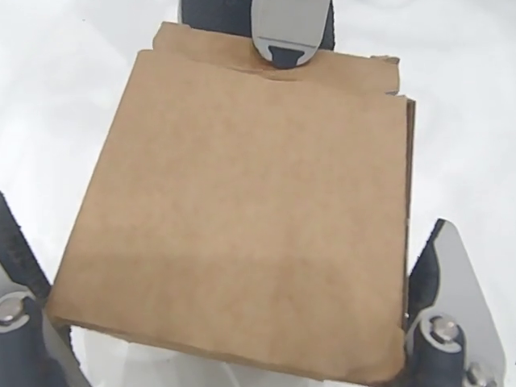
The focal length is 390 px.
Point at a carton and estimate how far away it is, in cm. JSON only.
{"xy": [239, 222], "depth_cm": 9.8}
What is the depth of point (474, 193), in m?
0.190
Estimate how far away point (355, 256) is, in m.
0.095
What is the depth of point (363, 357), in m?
0.085
